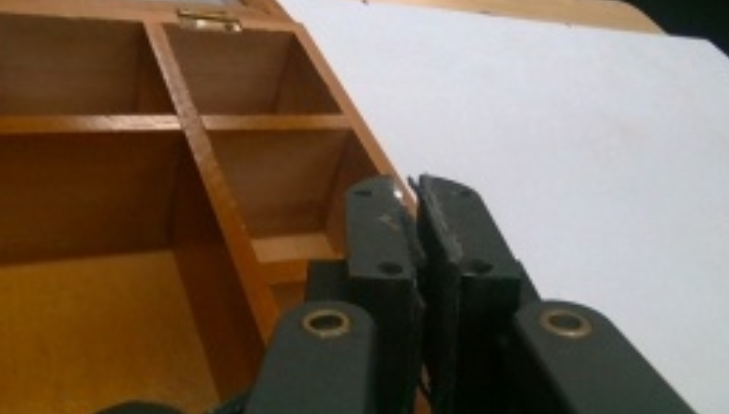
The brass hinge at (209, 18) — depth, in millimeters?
It's roughly 252 mm from the lens.

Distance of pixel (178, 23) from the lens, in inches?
Maybe 9.4 in.

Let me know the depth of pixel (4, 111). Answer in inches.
It's about 9.1 in away.

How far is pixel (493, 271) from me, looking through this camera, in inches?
The depth is 3.1 in.

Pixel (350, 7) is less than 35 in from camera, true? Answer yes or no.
yes

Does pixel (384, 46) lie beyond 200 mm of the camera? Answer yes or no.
yes

